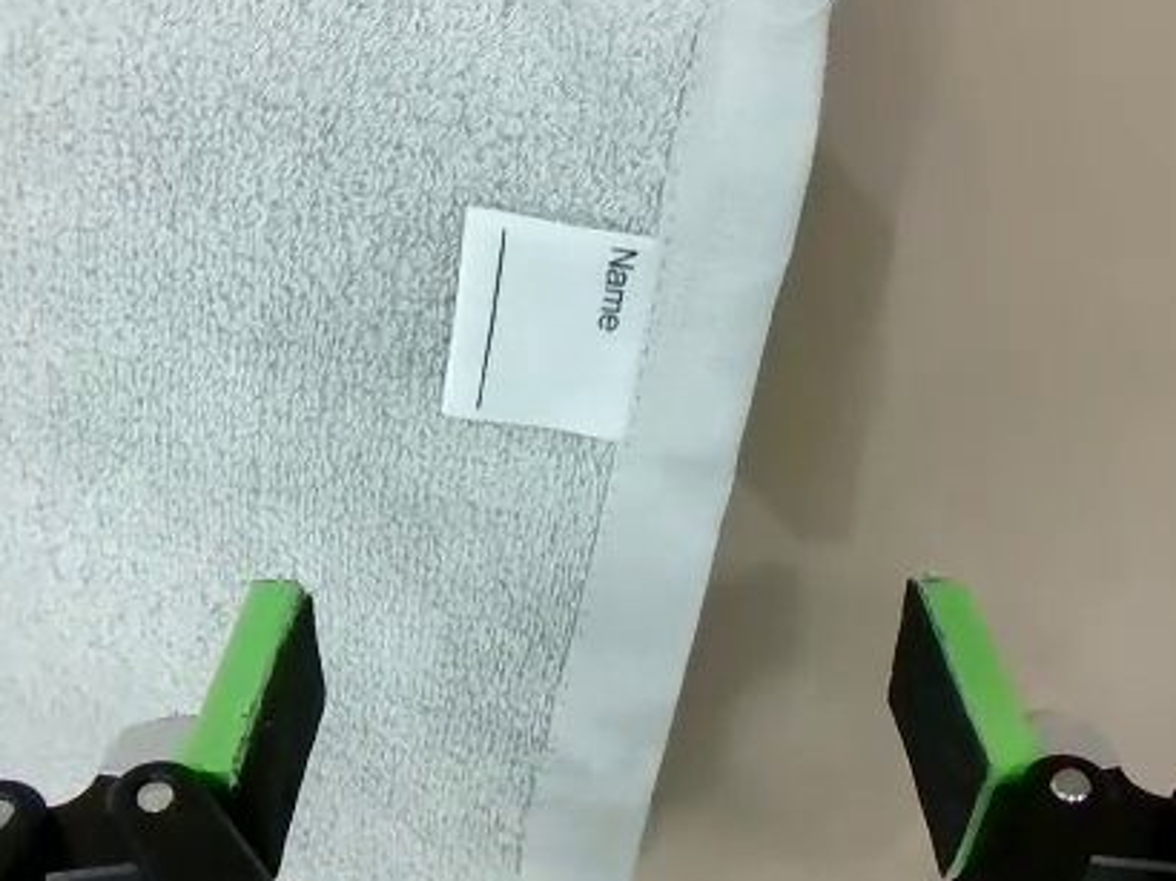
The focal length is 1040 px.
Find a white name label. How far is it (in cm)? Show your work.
Position in the image: (540, 363)
Endpoints: (532, 427), (563, 222)
Apparent size = √((563 - 532)² + (427 - 222)²) = 207 px
Real size ≈ 3.2 cm
Distance = focal length × real size / apparent size = 1040 × 3.2 / 207 = 16.1 cm
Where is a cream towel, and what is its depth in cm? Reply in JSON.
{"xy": [147, 276], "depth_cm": 15.3}
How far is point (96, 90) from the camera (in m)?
0.14
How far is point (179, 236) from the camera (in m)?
0.15
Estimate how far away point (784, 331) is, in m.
0.15
